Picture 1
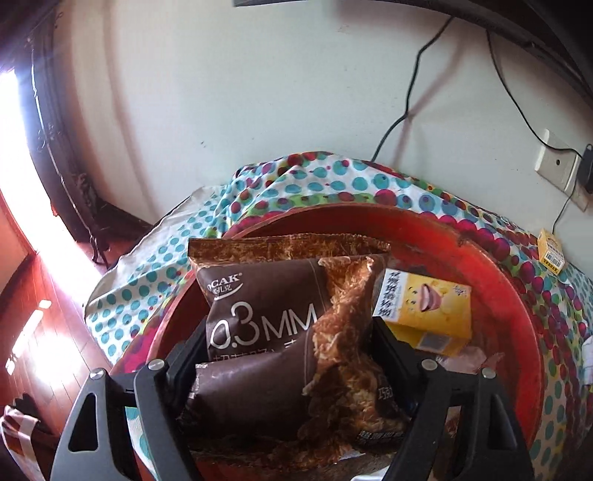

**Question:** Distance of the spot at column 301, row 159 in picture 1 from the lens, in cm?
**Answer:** ~35.4 centimeters

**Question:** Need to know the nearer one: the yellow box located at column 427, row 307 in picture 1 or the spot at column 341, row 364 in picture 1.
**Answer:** the spot at column 341, row 364 in picture 1

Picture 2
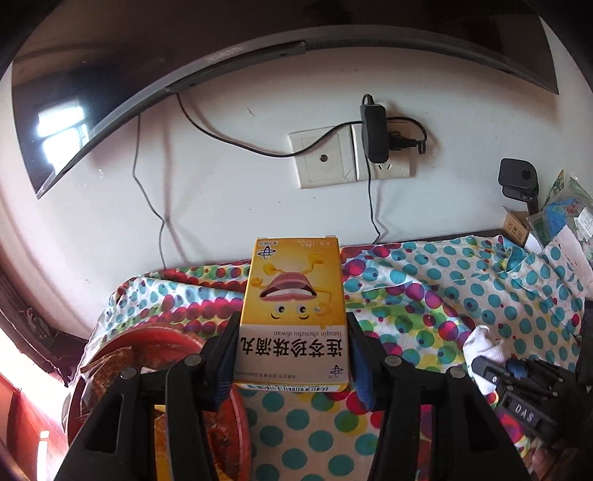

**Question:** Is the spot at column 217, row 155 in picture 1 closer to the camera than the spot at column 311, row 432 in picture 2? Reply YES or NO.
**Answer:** NO

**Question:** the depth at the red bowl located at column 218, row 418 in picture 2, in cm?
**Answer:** ~19.8 centimeters

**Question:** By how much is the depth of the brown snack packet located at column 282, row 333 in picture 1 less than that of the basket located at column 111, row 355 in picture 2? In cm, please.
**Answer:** 15.3 centimeters

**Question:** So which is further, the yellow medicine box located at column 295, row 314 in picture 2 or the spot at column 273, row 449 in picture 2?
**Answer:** the spot at column 273, row 449 in picture 2

